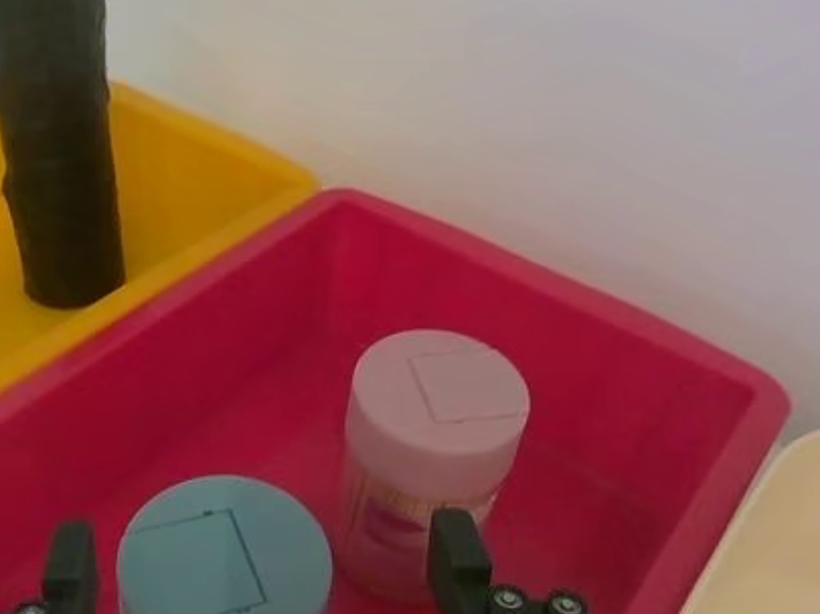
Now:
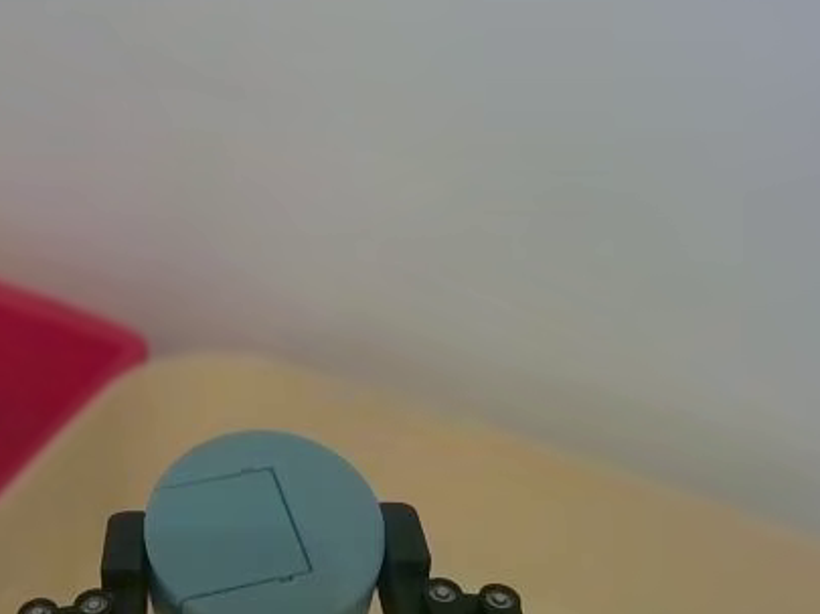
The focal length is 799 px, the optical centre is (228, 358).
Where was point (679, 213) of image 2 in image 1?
out of view
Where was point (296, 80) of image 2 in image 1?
out of view
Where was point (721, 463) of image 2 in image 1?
out of view
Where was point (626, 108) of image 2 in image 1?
out of view
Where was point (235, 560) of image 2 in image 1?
moved
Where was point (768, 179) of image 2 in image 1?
out of view
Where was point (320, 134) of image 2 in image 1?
out of view
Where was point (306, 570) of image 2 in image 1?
moved
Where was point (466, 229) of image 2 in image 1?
out of view
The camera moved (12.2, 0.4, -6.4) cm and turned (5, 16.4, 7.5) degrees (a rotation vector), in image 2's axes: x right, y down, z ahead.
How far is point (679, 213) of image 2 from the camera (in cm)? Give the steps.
In image 1: out of view, so can't triangulate
Estimated depth ~ 34.2 cm
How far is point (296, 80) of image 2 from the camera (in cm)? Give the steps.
In image 1: out of view, so can't triangulate
Estimated depth ~ 36.9 cm
